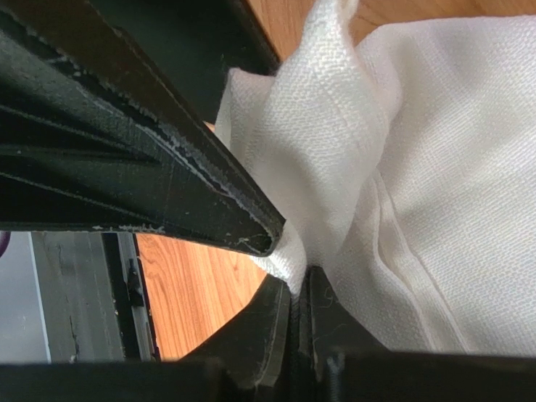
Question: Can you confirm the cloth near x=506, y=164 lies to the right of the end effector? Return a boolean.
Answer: true

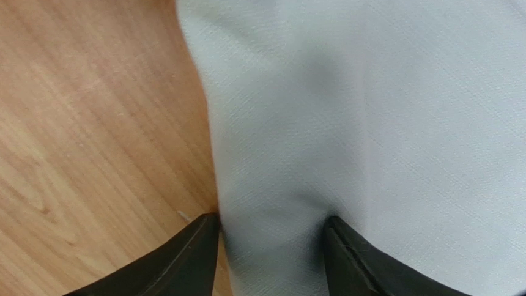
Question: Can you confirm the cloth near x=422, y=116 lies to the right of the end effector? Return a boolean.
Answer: true

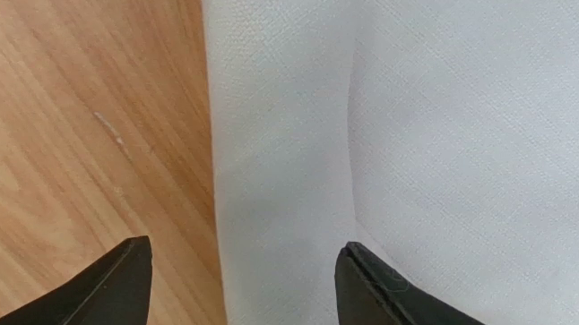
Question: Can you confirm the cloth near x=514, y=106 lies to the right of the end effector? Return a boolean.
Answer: true

